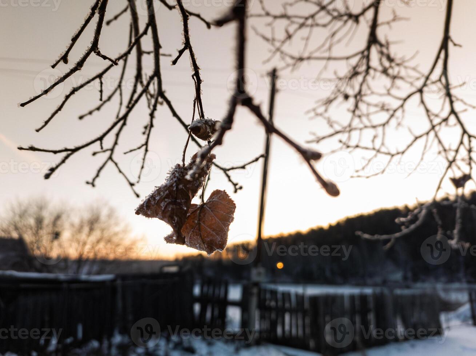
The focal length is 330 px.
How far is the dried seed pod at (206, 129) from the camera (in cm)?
60.3
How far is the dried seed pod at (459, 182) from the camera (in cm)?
229.5
